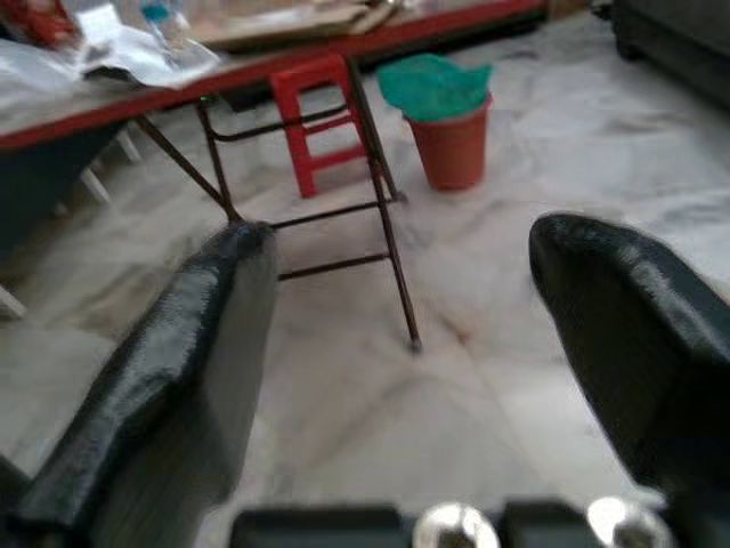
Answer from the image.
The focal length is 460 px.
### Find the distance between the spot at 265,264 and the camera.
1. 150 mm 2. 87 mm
2

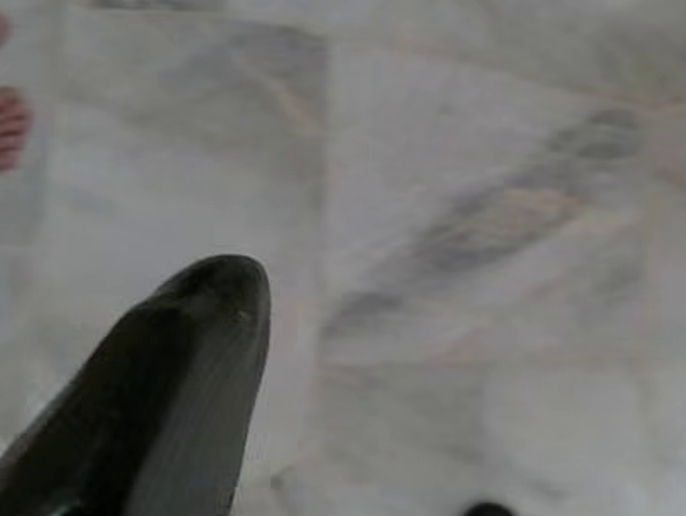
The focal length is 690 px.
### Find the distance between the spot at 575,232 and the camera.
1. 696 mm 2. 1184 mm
1

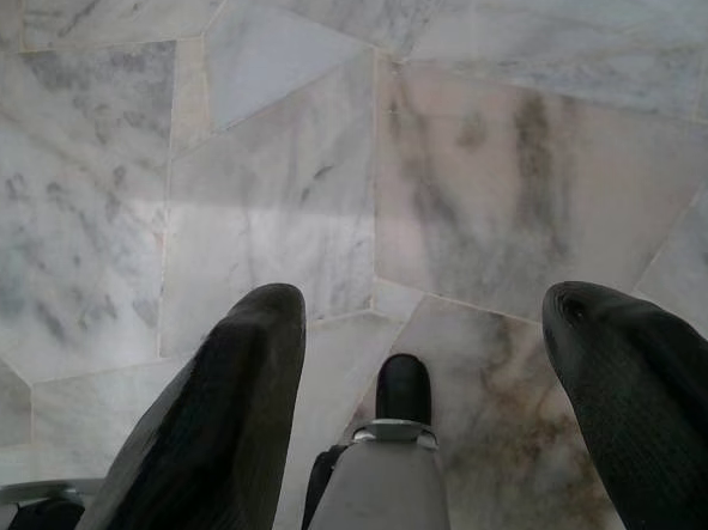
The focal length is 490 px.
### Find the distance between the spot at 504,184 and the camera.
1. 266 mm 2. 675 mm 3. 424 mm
2

